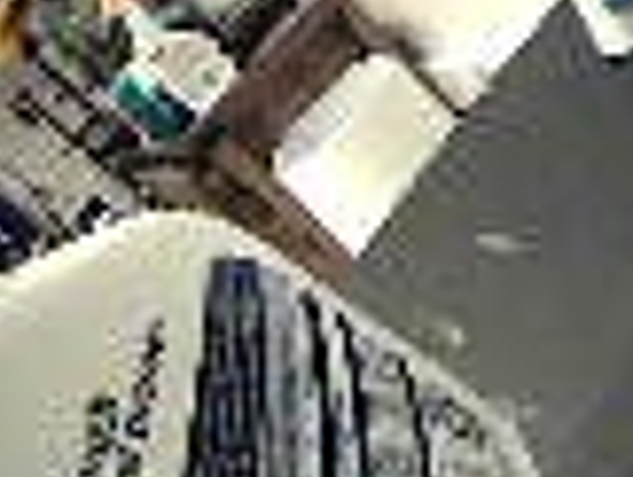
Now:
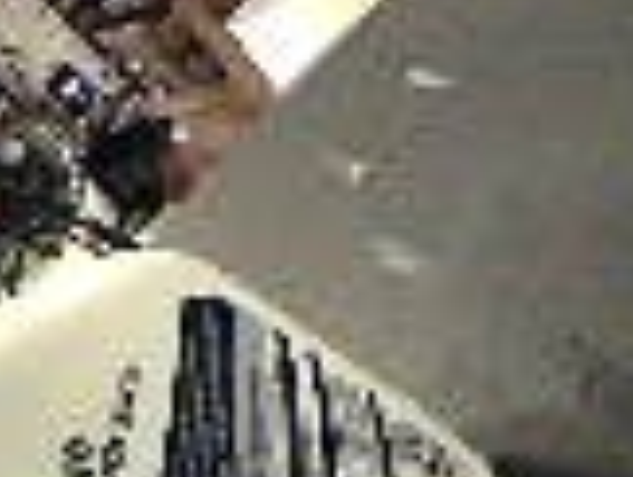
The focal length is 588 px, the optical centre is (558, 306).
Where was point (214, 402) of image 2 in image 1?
moved
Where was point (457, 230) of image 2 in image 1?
[542, 372]
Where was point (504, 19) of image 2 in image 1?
[545, 171]
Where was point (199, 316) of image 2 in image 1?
moved
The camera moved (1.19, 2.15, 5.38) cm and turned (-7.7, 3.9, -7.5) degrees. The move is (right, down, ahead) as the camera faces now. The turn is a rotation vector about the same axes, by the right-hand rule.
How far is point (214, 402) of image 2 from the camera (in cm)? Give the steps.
In image 1: it moved, so can't triangulate
Estimated depth ≈ 7.8 cm
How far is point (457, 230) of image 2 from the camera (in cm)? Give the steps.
In image 1: (542, 372)
Lens distortion: small
With the camera's turn undone = (542, 372) rotated by (7.7, -3.9, 7.5) degrees = (499, 288)
Parallax in y = 288 - 230 = 58 px
Pixels from centre = 288 - 306 = -18 px
Depth = (focal length · move down - pixels from centre · move ahead) / parallax = (588 · 2.15 - (-18) · 5.38) / 58 = (1264.2 - (-96.84)) / 58 = 1361.04 / 58 = 23.5 cm
